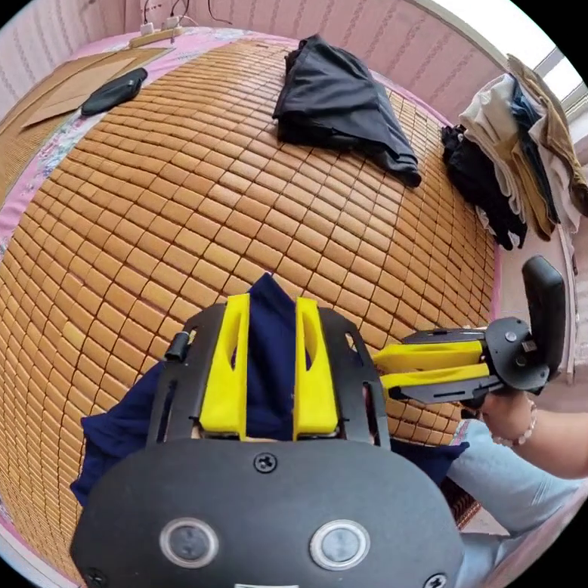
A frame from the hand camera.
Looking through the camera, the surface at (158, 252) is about 11 inches away.
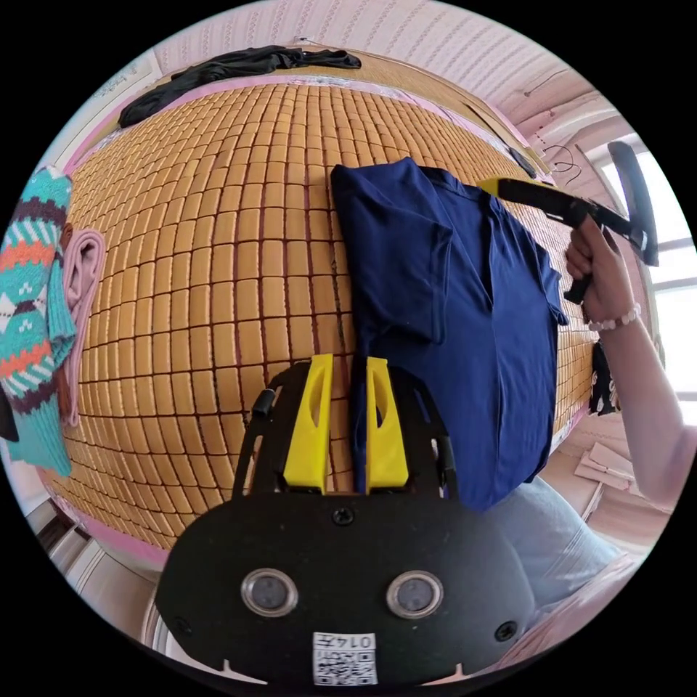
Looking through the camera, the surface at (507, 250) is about 12 inches away.
